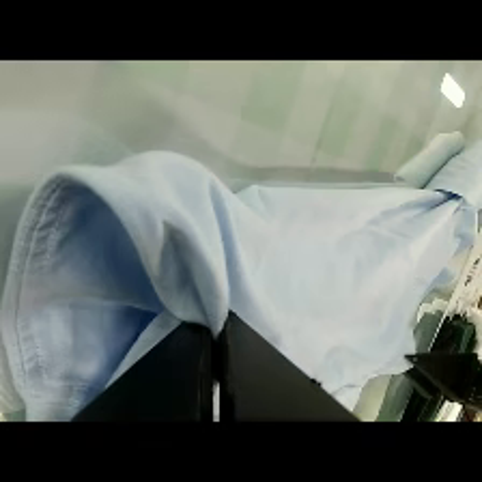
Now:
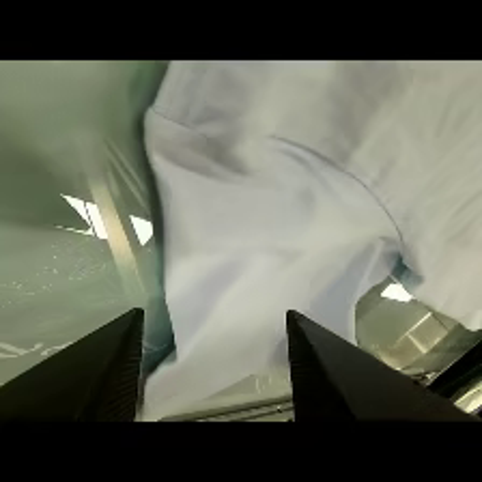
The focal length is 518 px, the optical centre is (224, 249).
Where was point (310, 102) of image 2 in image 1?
out of view
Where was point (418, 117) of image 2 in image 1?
out of view
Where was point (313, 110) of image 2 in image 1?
out of view
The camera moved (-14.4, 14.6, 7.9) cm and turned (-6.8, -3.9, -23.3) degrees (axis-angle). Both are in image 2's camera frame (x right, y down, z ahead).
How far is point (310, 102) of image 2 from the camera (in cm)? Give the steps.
Same point in image 1: out of view, so can't triangulate
Depth by eye ≈ 18.9 cm
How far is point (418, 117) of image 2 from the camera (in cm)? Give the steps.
Same point in image 1: out of view, so can't triangulate
Depth by eye ≈ 24.0 cm
